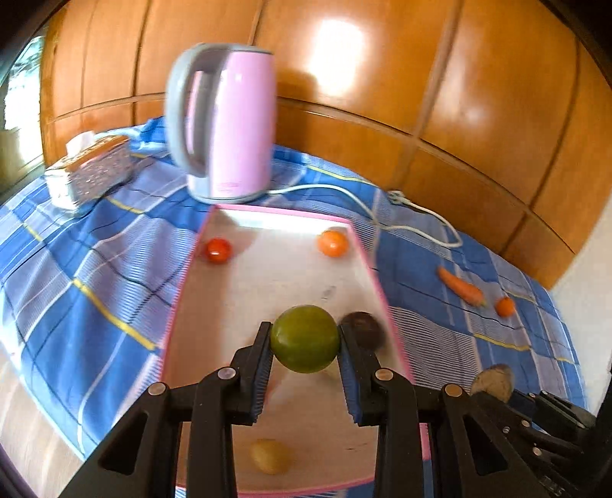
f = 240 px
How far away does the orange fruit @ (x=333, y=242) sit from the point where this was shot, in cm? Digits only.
28.4
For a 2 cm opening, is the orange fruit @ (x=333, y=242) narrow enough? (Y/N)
N
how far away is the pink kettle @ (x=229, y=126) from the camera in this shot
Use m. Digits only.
0.259
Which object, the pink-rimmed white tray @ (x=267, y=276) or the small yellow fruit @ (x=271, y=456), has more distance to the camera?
pink-rimmed white tray
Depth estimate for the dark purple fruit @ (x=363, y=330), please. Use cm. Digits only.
20.0
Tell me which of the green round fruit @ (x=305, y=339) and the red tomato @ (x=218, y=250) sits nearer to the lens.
green round fruit
